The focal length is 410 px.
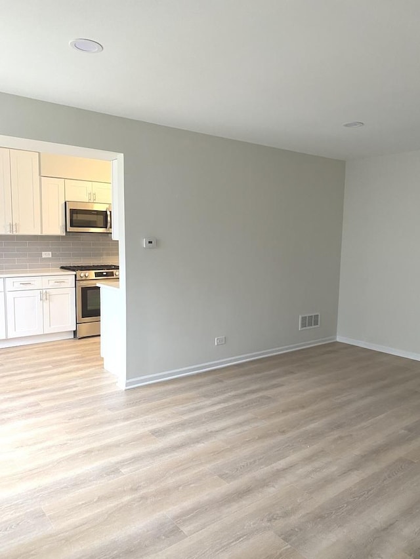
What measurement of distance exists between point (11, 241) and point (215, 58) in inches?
170

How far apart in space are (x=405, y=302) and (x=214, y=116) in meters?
3.30

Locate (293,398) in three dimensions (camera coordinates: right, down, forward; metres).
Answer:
(0.77, 1.10, 3.79)

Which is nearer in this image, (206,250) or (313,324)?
(206,250)

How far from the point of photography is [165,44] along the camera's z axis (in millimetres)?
2295

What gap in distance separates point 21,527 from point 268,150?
4234mm

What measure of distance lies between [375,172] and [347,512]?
4.32 m

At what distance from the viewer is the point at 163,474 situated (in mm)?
2559

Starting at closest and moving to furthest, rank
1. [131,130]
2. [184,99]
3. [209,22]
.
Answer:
[209,22] < [184,99] < [131,130]

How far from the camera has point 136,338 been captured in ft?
13.0

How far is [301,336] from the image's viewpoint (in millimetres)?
5480

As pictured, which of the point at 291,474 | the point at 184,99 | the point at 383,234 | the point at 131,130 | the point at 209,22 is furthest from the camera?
the point at 383,234

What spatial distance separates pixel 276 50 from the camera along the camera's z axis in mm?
2338

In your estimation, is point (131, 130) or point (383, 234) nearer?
point (131, 130)

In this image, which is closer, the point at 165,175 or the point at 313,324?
the point at 165,175

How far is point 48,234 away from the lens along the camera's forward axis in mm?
5707

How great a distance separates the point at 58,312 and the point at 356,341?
13.6 feet

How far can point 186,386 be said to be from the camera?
4.03 m

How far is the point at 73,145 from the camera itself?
3480 mm

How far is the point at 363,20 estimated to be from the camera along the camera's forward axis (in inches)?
79.1

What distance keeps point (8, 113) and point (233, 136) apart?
2.18m

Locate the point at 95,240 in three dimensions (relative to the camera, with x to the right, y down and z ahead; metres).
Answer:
(-1.80, -0.61, 6.46)

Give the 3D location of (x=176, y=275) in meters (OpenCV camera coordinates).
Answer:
(-0.34, -0.04, 4.20)
